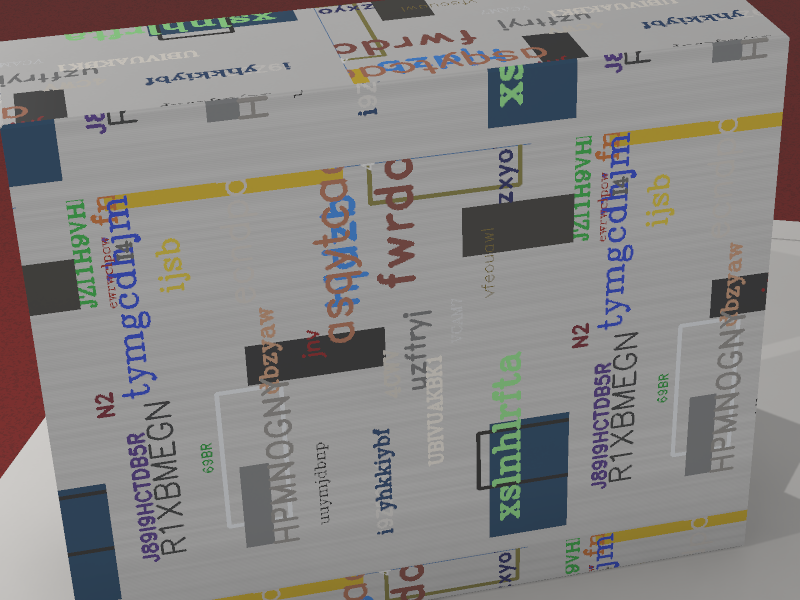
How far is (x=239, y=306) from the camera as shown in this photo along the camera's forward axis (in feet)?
1.455

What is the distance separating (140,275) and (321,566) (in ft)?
0.359

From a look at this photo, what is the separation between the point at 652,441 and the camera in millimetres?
496

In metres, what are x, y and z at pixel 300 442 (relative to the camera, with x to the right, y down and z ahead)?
(-0.027, 0.039, 0.468)

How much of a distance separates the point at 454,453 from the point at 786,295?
0.222 m

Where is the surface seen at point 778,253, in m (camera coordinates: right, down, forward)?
(0.151, -0.019, 0.684)

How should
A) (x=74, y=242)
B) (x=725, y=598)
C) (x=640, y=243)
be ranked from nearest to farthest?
(x=74, y=242), (x=640, y=243), (x=725, y=598)

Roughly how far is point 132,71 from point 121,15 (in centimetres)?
152.2

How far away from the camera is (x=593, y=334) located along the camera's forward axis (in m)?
0.473

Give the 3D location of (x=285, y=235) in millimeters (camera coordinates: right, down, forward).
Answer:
(-29, -16, 437)

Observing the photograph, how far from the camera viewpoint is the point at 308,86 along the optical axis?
16.57 inches

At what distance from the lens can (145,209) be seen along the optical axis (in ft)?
1.392

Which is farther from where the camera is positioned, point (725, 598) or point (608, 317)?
point (725, 598)

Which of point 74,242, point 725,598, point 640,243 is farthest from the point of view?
point 725,598

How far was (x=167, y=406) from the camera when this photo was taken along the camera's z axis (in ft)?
1.487

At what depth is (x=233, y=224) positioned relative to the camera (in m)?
0.432

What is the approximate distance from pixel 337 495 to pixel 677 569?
0.110 m

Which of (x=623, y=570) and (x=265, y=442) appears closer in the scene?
(x=265, y=442)

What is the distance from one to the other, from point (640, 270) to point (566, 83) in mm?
61

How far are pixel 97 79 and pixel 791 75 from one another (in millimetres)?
1374

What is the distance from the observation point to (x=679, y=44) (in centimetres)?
43.8

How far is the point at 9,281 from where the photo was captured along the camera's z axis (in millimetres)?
1390

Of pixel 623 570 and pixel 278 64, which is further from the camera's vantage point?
pixel 623 570
